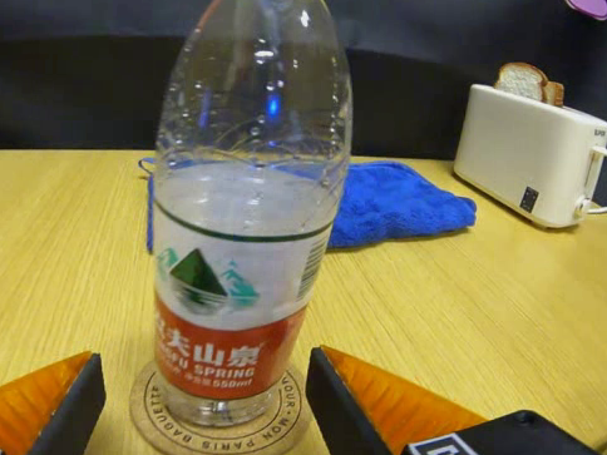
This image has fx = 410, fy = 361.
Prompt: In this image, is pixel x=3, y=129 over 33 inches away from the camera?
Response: No.

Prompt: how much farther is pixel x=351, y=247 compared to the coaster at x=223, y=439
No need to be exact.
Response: 7 inches.

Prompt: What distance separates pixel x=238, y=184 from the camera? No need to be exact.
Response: 4 inches.

